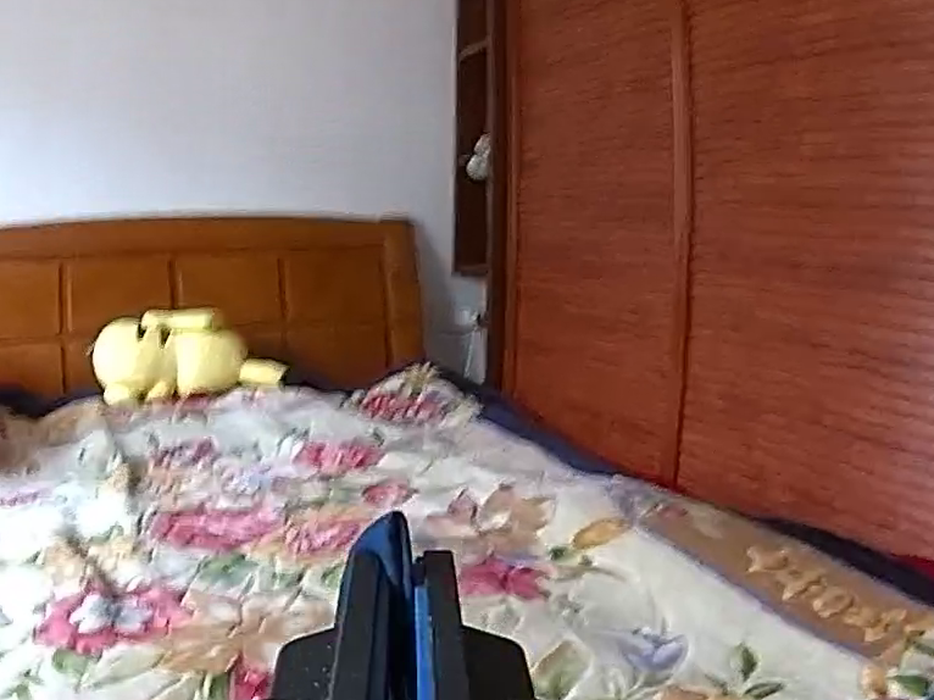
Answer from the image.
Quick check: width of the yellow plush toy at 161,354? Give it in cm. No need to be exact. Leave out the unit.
21
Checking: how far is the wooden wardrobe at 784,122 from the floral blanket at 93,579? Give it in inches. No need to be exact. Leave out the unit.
50
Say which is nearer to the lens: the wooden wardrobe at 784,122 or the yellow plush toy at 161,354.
wooden wardrobe
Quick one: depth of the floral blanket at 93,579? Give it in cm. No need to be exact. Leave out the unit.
94
